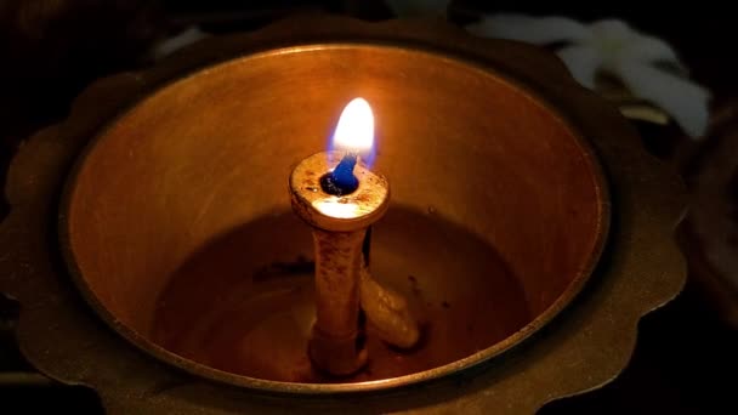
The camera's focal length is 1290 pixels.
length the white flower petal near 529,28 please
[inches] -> 1.2 in.
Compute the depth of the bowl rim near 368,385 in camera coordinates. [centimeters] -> 19.1 cm.
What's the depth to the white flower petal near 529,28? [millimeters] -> 323 mm.
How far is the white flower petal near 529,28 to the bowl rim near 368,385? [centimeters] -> 15.6 cm.
